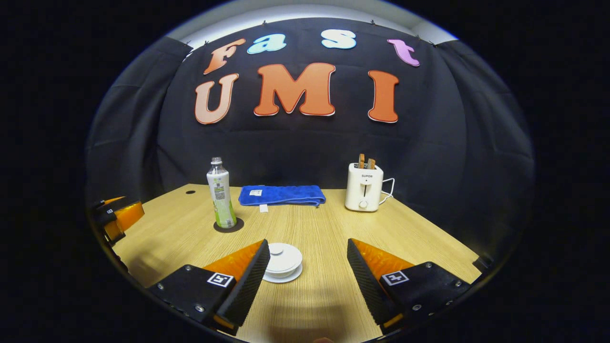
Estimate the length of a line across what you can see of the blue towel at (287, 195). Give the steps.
Actual span ≈ 33.8 cm
Edge pixels: (239, 195), (323, 195)
Span in the image = 323 - 239 = 84 px
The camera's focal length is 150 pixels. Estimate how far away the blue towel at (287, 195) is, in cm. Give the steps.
Depth = focal length × actual span / span in the image = 150 × 33.8 / 84 = 60.4 cm
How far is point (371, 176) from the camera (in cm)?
46.4
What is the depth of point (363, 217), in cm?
45.0
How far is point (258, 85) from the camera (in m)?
0.564
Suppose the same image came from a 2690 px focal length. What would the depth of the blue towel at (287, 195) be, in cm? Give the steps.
Depth = focal length × actual span / span in the image = 2690 × 33.8 / 84 = 1082.4 cm
